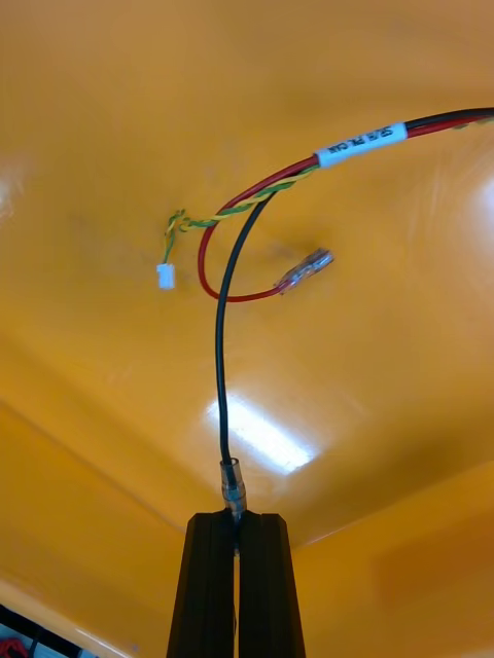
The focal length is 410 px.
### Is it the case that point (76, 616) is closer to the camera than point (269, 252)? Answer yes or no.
No.

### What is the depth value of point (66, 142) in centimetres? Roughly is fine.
I'd estimate 14 centimetres.

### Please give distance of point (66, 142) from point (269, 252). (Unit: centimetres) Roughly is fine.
Roughly 8 centimetres in a straight line.

